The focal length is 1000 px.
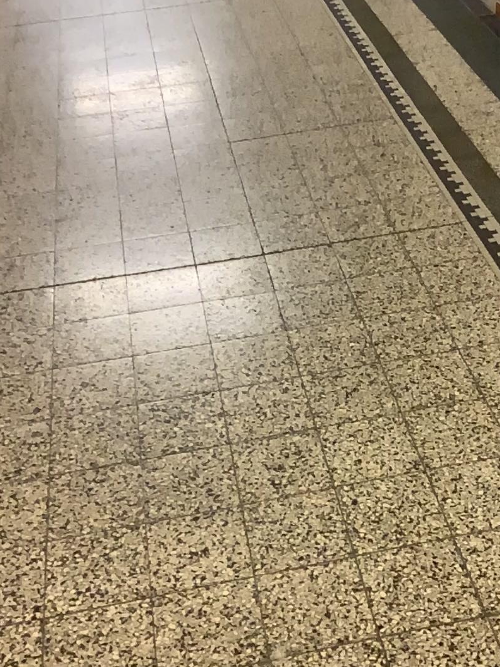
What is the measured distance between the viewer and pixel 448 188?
10.4ft

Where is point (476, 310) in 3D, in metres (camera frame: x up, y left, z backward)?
(0.06, -0.60, -2.61)

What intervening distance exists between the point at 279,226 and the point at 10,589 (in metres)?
1.47

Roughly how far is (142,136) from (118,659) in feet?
7.54

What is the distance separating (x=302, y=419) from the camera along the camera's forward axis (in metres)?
2.32

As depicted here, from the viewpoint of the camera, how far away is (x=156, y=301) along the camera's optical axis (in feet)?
9.18

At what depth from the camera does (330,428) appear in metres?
2.29

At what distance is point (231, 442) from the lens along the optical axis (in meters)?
2.29

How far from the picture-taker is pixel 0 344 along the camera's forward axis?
2.71m

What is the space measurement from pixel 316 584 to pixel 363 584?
0.30ft

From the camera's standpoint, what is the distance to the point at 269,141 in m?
3.59

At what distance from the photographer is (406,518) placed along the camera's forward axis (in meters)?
2.03

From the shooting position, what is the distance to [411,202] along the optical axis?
10.3 ft

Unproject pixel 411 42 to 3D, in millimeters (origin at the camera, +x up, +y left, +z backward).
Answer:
(1237, -684, -4265)

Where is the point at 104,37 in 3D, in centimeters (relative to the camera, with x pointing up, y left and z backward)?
(134, 65, -466)

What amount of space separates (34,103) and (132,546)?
2492 mm
